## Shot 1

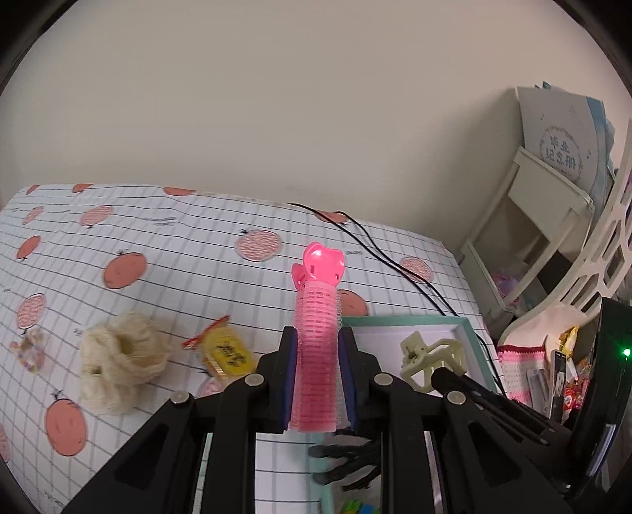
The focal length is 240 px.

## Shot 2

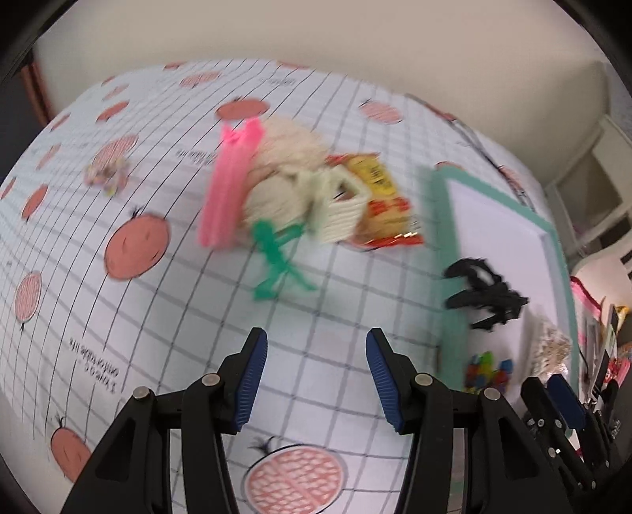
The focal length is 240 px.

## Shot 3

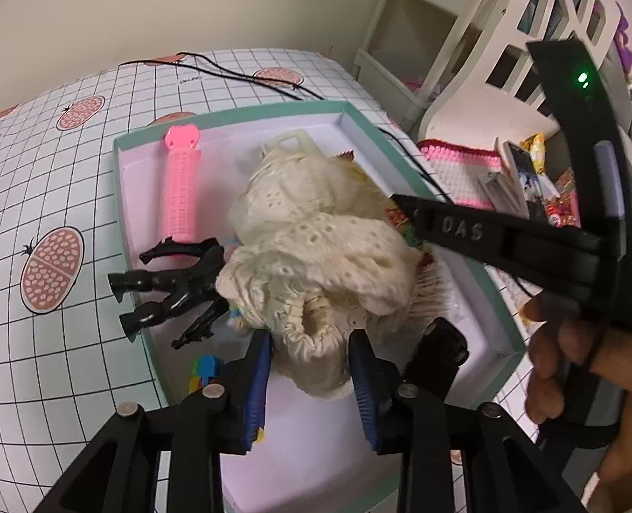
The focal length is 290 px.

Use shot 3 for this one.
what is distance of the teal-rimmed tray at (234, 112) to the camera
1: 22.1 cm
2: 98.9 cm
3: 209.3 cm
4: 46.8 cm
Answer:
1
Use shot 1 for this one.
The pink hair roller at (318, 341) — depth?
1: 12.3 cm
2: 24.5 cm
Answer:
1
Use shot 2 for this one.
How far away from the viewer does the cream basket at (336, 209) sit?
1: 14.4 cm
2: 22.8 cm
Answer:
1
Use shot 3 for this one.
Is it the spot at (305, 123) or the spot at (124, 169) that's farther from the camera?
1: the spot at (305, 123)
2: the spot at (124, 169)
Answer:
1
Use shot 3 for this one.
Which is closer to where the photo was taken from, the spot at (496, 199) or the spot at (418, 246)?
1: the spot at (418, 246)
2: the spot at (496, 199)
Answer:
1
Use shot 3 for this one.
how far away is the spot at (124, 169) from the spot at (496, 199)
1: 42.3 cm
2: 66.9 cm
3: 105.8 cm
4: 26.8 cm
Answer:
1
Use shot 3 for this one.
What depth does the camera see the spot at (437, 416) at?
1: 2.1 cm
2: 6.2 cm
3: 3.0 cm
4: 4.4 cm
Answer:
2
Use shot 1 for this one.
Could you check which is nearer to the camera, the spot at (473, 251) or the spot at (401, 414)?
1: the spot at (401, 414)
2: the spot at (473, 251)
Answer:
1
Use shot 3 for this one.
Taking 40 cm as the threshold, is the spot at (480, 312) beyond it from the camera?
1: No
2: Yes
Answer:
1
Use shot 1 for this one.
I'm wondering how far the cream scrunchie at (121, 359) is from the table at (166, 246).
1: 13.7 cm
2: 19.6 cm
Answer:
2
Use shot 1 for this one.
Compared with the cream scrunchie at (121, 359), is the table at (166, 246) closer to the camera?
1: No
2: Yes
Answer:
1
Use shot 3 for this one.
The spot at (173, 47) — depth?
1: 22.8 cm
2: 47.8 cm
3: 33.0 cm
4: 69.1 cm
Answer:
3
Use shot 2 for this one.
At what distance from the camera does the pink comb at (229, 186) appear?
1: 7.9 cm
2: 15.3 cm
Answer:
2
